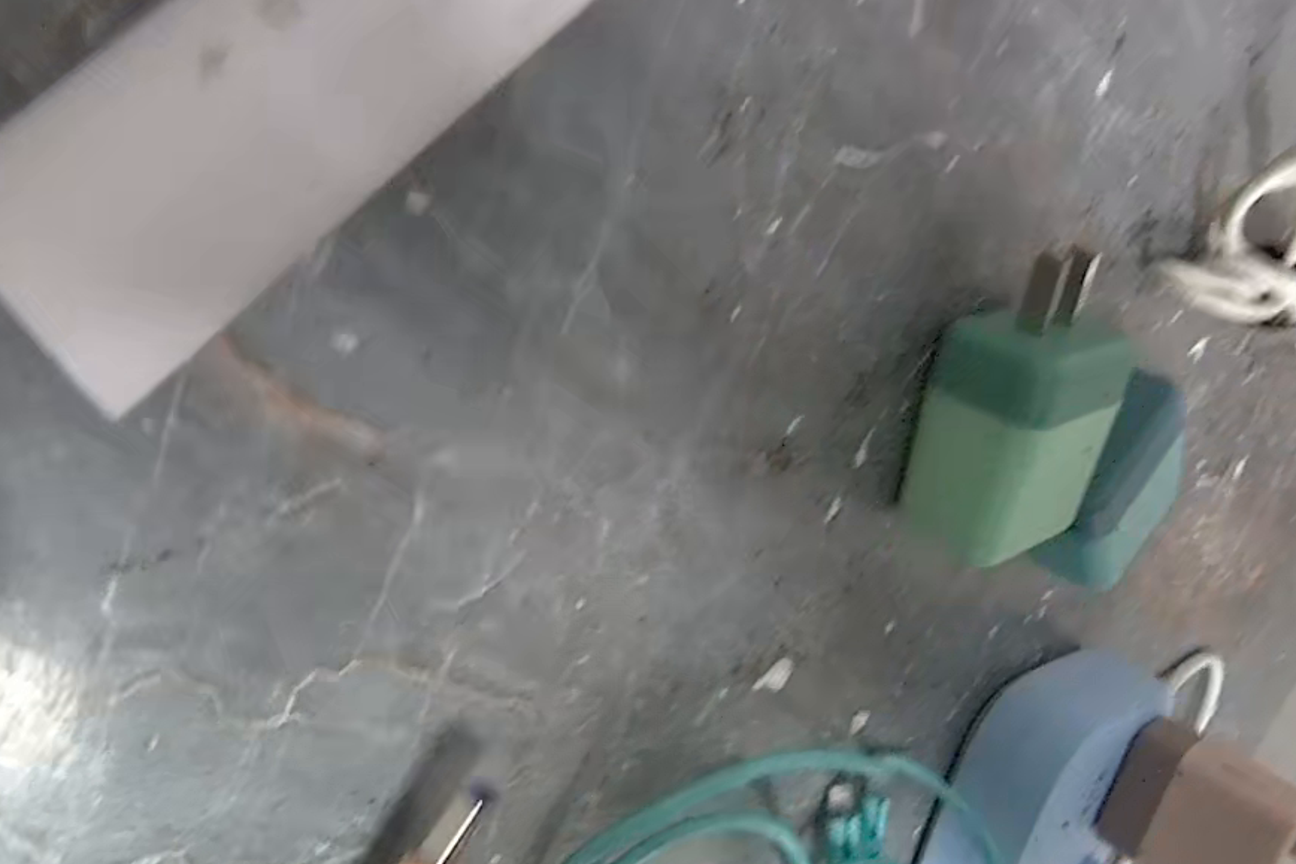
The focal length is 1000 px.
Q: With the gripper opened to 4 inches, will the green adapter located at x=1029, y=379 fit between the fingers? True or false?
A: true
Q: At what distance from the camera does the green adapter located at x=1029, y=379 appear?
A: approximately 20.1 centimetres
